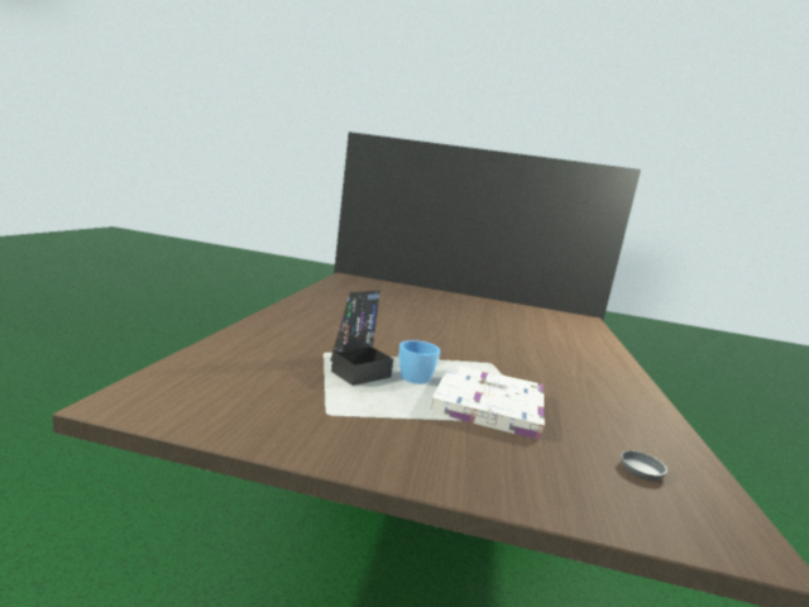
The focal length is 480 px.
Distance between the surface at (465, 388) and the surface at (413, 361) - 4.1 inches
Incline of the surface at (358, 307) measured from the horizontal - 90 degrees
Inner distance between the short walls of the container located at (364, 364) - 3.4 inches
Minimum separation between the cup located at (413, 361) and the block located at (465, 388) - 0.8 inches
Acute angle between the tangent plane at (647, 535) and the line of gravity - 90 degrees
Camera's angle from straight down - 76 degrees
